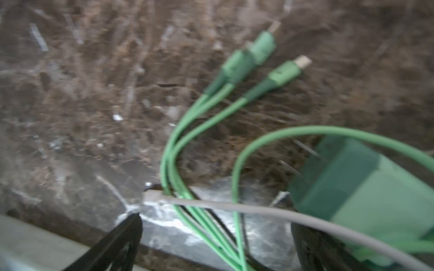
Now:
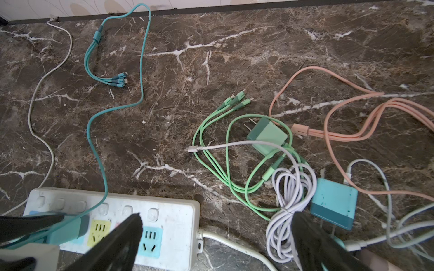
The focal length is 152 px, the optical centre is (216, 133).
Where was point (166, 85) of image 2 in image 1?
[160, 14]
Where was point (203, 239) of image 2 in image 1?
out of view
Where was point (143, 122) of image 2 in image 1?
[116, 117]
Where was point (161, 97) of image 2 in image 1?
[148, 51]
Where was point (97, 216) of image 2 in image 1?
out of view
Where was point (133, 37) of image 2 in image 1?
out of view
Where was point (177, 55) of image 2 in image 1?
out of view
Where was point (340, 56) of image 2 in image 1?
out of view
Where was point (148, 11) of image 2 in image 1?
out of view
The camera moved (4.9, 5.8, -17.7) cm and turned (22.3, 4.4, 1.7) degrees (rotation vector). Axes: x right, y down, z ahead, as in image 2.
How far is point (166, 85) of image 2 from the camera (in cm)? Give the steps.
In image 1: (160, 14)
Lens distortion: small, but non-square pixels can throw off triangulation
Depth ≈ 30.0 cm
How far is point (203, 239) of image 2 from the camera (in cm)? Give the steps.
In image 1: out of view, so can't triangulate
Depth ≈ 22.4 cm
